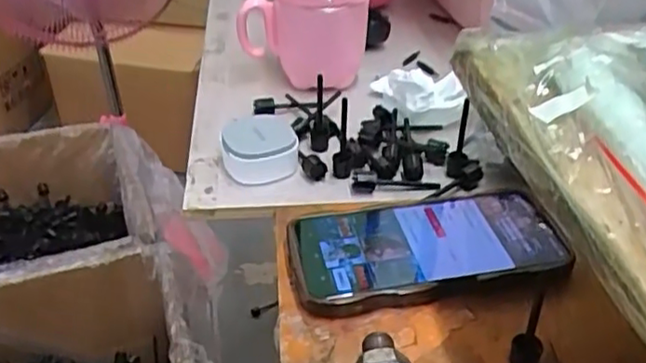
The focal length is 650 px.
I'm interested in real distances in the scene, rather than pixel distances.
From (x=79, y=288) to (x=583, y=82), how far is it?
666 mm

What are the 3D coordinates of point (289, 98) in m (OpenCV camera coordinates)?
(-0.028, -0.071, 0.555)

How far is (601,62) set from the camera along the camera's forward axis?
0.295 m

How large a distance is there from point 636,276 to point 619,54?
0.135 meters

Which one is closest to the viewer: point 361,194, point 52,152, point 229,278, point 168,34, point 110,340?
point 361,194

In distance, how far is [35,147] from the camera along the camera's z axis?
1.037m

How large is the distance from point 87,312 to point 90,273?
0.062 metres

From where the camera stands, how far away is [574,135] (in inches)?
10.49

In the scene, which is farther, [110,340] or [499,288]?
[110,340]

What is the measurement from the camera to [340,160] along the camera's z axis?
18.48 inches

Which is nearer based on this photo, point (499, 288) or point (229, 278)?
point (499, 288)

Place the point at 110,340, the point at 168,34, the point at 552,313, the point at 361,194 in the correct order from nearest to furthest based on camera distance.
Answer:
the point at 552,313 < the point at 361,194 < the point at 110,340 < the point at 168,34

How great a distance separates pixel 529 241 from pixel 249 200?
187 millimetres

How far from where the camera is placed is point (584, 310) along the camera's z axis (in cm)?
36.7

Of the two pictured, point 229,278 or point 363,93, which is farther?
point 229,278

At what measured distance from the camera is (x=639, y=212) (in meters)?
0.224

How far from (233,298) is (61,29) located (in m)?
0.592

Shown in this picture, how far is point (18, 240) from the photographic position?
938 millimetres

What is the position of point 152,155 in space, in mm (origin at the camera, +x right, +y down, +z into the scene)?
(-280, -42, 1071)

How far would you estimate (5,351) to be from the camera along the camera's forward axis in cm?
79.0

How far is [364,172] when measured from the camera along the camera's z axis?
0.470 meters

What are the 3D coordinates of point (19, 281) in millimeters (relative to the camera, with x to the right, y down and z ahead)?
(-357, 117, 766)

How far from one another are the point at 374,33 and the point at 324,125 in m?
0.167
